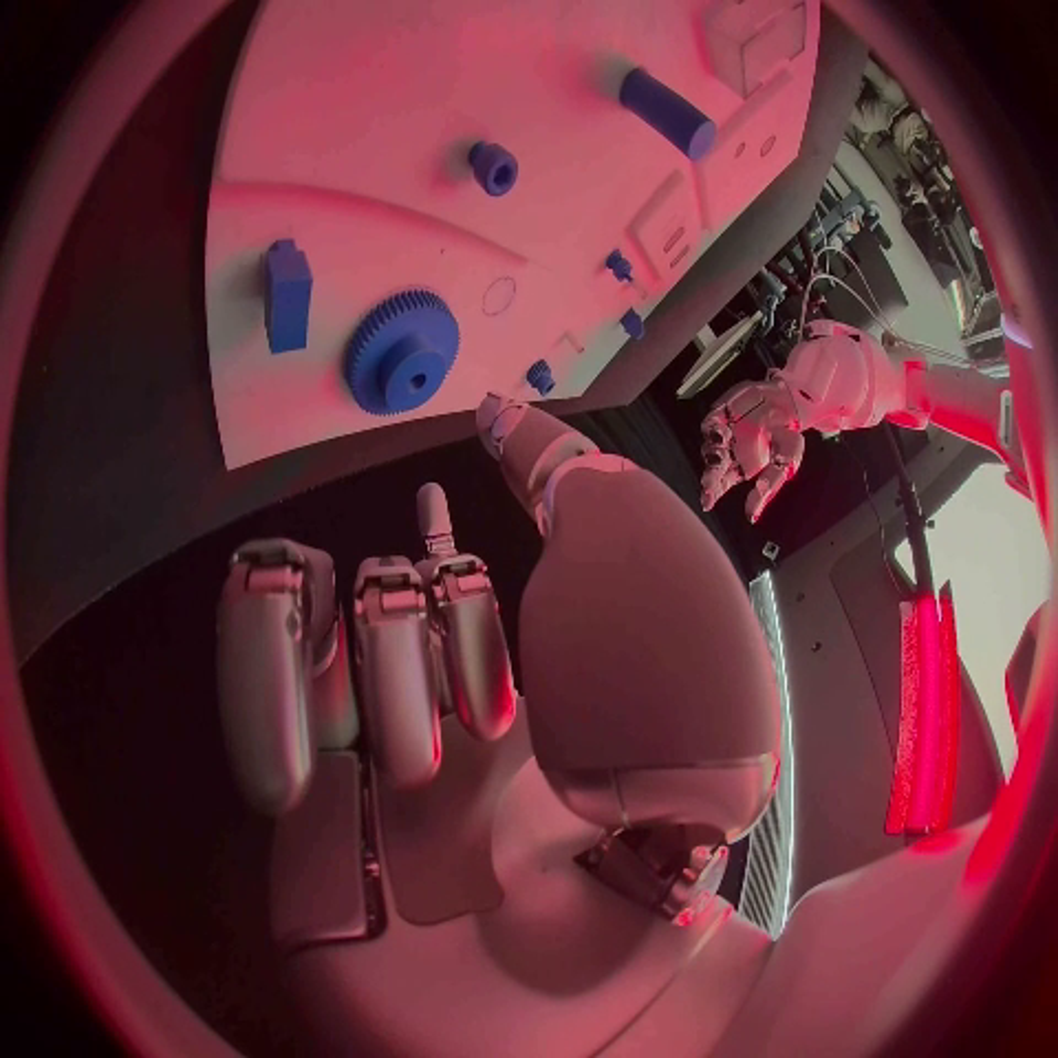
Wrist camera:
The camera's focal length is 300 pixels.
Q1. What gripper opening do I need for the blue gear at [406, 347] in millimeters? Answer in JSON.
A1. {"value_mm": 56}

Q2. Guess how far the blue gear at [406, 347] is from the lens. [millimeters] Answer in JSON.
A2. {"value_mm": 122}

